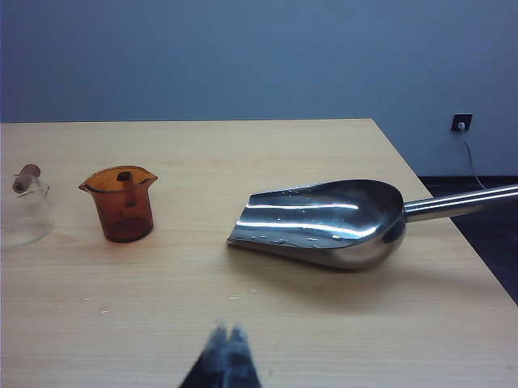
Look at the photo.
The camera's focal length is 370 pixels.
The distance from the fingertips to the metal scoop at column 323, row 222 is 0.287 m.
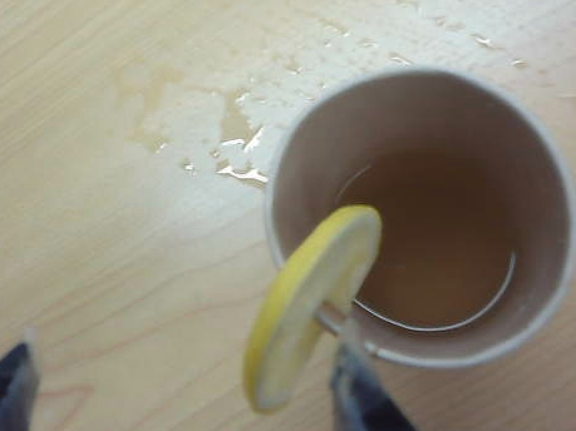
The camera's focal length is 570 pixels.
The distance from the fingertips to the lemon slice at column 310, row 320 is 0.049 m.
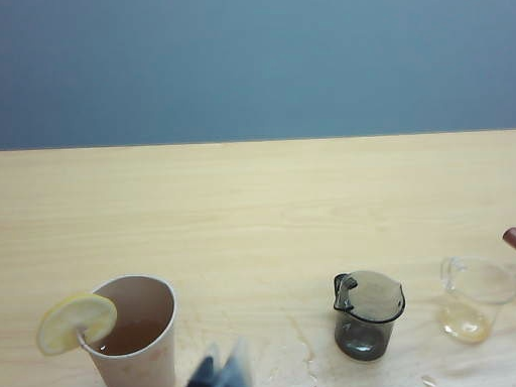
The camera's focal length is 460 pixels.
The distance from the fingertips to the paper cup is 0.249 m.
